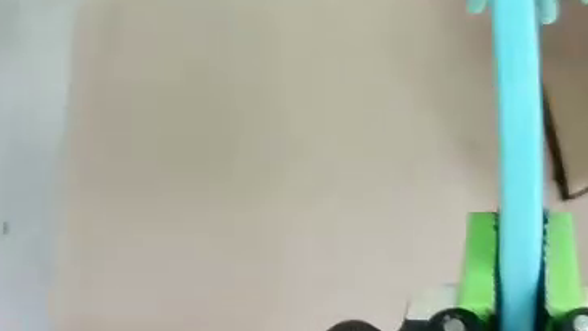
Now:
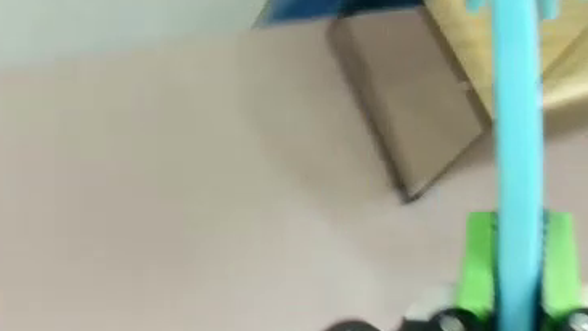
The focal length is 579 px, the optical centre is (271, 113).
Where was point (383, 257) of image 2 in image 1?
hidden
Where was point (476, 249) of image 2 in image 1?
on the gripper
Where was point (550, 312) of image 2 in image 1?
on the gripper
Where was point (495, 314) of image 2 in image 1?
on the gripper
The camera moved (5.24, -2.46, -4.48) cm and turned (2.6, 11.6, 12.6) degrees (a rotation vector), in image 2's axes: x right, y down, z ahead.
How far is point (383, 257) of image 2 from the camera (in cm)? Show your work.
In image 1: hidden, so can't triangulate
Depth ~ 55.2 cm
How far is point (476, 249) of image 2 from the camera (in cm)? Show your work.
In image 1: it moves with the camera, so can't triangulate
Depth ~ 11.9 cm
